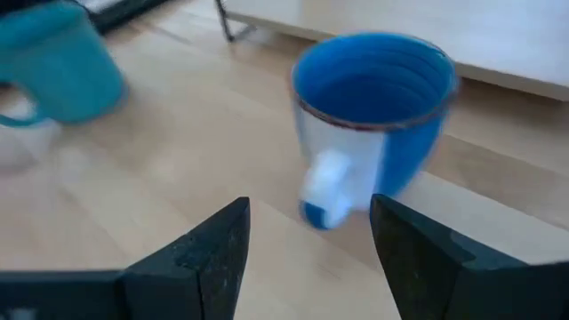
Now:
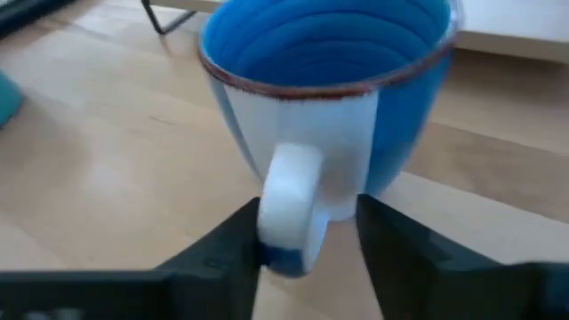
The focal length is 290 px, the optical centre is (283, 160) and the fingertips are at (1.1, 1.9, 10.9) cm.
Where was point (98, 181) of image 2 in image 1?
[182, 153]
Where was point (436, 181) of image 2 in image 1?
[444, 179]
